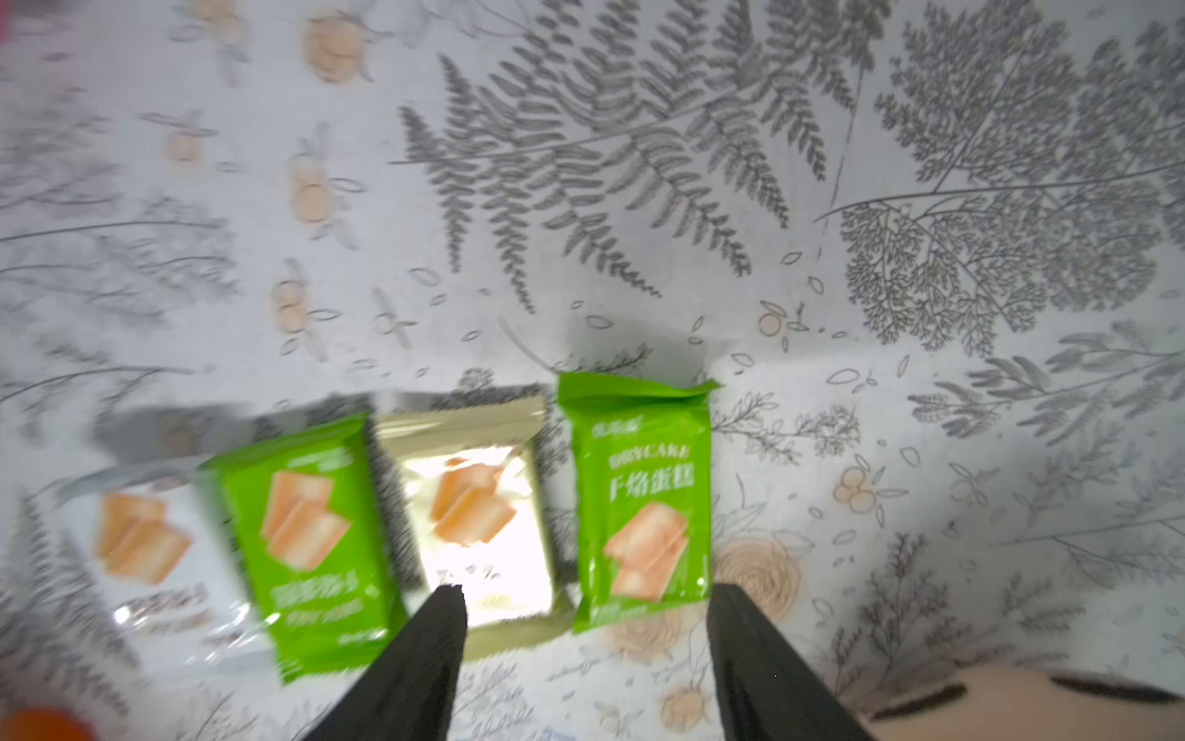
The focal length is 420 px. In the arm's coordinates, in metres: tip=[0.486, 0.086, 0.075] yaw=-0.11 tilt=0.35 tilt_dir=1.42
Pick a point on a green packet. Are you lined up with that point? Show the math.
Green packet: pixel (643, 501)
Going straight down, the gripper lands at: (587, 526)
Error right in the picture ≈ 0.018 m
Error up in the picture ≈ 0.007 m
Picture right, in the arm's axes = (cos(yaw), sin(yaw)) = (cos(-0.11), sin(-0.11)) = (0.994, -0.110)
Picture up, in the arm's axes = (-sin(yaw), cos(yaw)) = (0.110, 0.994)
Move = error right * picture right + error up * picture up = 0.018 * (0.994, -0.110) + 0.007 * (0.110, 0.994) = (0.019, 0.005) m
Goal = tip + move = (0.486, 0.086) + (0.019, 0.005) = (0.505, 0.091) m
Length of the move = sqrt(0.019^2 + 0.005^2) = 0.01965 m
Lined up (within 0.02 m)? 0.01965 < 0.02, so yes
